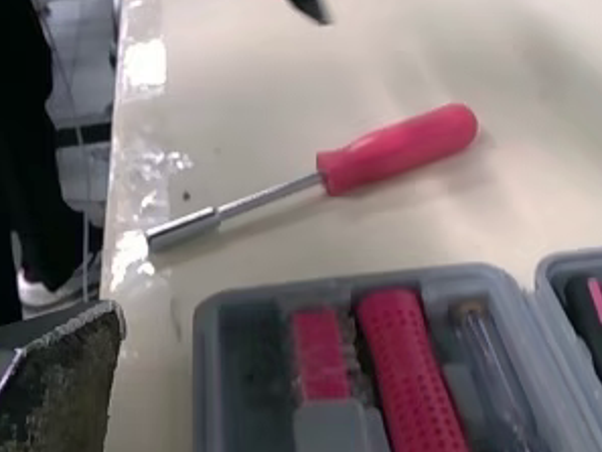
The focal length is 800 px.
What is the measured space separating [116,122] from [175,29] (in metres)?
0.124

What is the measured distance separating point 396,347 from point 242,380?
5.4 cm

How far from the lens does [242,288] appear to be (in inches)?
11.73

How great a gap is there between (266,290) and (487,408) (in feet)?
0.299

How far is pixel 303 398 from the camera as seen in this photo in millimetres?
258

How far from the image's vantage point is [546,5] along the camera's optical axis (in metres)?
0.543

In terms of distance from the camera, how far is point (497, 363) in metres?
0.265

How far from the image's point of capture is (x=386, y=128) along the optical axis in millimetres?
388

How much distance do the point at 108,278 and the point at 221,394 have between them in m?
0.101

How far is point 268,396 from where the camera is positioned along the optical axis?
0.876 ft

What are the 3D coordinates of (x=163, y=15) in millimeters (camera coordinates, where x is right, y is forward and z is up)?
(-97, 576, 149)

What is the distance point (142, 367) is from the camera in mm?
293

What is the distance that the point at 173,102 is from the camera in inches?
18.45

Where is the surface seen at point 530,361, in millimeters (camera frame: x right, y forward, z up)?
(76, 260, -45)

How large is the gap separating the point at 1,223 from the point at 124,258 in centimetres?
63.9

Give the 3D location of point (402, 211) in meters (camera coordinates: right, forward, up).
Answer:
(0.046, 0.363, 0.006)

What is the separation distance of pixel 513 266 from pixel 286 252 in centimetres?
9.6

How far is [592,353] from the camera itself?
0.263 metres
